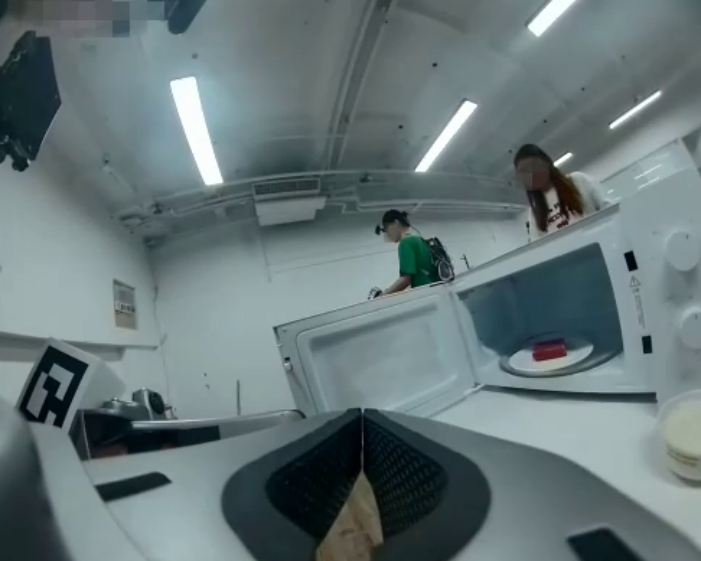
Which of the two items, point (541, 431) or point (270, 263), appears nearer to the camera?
point (541, 431)

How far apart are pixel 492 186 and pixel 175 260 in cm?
645.8

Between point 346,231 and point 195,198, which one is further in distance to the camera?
point 346,231

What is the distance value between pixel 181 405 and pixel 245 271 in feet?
6.956

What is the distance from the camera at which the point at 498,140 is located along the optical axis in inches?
129.10

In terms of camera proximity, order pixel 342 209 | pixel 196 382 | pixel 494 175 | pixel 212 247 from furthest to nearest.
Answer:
pixel 494 175 > pixel 342 209 > pixel 212 247 > pixel 196 382

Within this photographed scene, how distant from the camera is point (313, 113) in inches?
90.74

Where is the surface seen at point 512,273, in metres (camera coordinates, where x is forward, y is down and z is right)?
(0.303, -0.017, 0.263)

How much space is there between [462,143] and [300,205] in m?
3.035

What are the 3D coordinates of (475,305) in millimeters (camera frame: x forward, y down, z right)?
(450, 52, 285)

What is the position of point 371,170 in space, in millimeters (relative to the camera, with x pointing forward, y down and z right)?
(3085, -1630, 295)

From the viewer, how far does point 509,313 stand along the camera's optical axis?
0.489 meters

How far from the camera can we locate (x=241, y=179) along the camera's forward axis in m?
2.514

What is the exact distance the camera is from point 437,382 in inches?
14.85

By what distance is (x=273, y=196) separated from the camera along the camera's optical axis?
287.7 cm

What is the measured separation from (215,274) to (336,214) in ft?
7.242

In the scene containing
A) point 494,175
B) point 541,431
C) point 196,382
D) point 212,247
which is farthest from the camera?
point 494,175

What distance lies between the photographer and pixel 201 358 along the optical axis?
2.545 m

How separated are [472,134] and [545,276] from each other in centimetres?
408.0

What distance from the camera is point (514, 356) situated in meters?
0.344

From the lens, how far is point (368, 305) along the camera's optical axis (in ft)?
1.251

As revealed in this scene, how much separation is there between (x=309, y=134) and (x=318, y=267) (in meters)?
1.881

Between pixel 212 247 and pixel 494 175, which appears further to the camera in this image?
pixel 494 175
